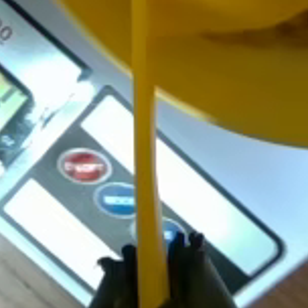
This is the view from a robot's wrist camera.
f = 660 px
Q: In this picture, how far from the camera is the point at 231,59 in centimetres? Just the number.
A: 12.7
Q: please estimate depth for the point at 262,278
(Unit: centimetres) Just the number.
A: 19.2
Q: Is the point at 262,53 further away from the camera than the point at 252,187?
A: No
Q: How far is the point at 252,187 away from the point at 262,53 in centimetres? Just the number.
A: 5.7
